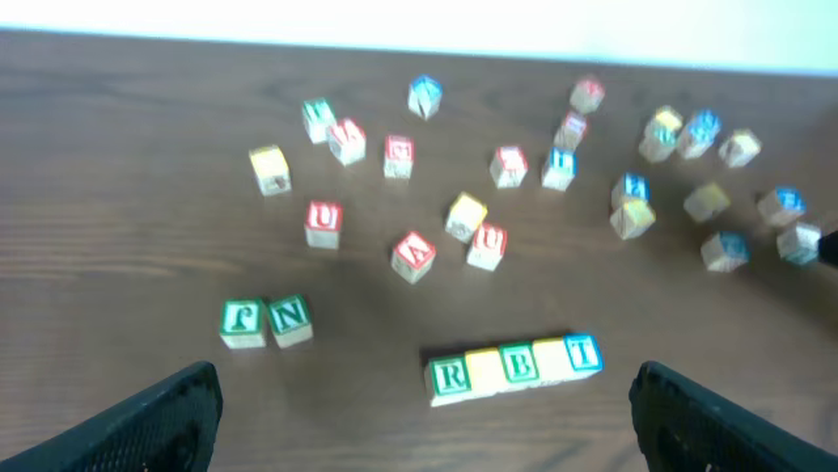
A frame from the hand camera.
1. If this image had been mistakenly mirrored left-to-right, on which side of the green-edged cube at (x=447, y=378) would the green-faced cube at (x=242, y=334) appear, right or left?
right
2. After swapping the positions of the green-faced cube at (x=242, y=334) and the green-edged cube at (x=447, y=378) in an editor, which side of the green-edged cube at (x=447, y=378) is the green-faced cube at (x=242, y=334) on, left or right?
right
